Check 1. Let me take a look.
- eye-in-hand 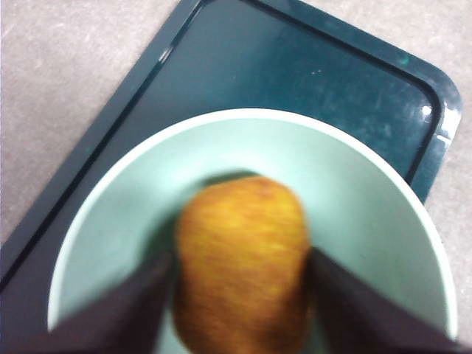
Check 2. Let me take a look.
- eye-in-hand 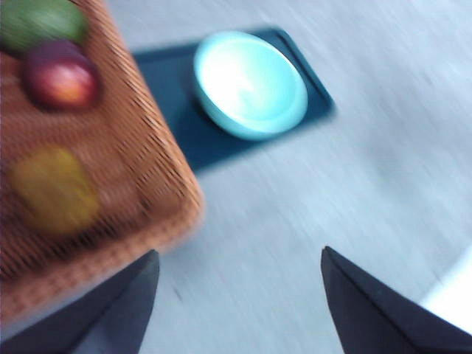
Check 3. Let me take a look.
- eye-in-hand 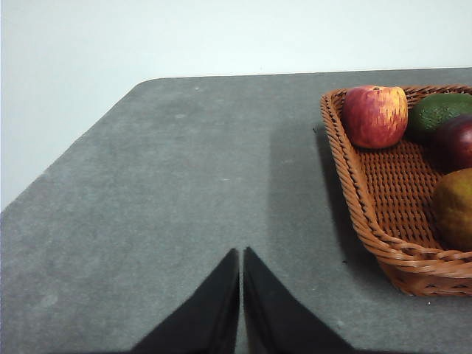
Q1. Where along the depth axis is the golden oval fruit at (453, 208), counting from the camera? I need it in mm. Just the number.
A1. 245

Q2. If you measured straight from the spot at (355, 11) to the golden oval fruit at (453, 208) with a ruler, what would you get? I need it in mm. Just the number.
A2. 511

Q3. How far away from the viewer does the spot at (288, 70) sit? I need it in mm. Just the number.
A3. 693

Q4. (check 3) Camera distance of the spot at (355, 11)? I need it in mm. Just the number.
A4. 628

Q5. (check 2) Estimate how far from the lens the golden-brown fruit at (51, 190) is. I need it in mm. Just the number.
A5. 244

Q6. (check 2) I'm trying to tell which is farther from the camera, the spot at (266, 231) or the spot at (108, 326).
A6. spot at (266, 231)

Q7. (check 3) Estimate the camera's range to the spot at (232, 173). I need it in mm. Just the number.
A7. 384

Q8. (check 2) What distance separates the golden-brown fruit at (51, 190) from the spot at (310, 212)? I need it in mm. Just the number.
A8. 260

